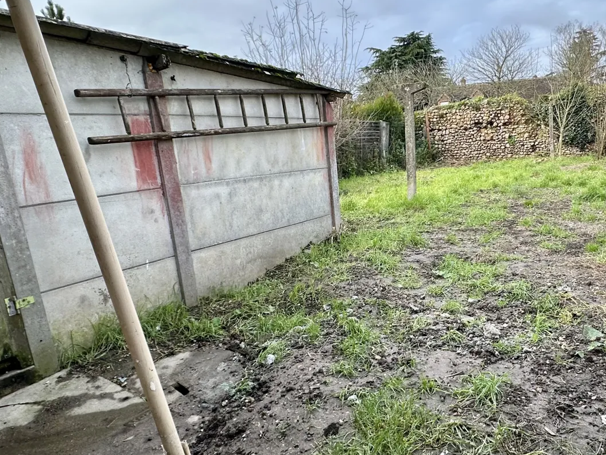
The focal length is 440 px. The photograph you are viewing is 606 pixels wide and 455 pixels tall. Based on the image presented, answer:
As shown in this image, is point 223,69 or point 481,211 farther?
point 481,211

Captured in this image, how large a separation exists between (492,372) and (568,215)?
4.47 metres

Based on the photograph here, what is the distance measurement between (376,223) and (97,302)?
4222 mm

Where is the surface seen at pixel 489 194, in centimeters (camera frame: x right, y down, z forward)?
(373, -65, 814)

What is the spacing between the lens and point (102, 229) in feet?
4.64

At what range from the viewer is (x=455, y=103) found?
13.9m

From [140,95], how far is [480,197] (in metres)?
6.20

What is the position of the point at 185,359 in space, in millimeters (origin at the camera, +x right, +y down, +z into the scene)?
(-812, 973, 3325)

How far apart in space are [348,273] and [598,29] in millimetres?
15682

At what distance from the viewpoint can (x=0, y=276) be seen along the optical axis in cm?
322

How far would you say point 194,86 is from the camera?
14.2 ft

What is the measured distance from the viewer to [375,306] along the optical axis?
3.72 m

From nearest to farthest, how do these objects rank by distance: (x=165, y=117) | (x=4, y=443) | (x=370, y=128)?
(x=4, y=443)
(x=165, y=117)
(x=370, y=128)

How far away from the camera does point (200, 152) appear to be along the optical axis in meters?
4.36

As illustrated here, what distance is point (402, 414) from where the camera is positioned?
2.14 metres

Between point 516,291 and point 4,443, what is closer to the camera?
point 4,443

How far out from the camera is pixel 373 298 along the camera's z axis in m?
3.88

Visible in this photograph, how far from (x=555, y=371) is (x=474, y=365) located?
0.48m

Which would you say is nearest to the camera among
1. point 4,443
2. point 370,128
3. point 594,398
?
point 594,398

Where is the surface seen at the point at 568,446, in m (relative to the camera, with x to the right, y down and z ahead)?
(1.23, 1.00, 1.77)

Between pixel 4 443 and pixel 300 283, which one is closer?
pixel 4 443

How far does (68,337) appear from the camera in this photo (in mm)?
3488

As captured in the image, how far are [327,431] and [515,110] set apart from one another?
1376 centimetres
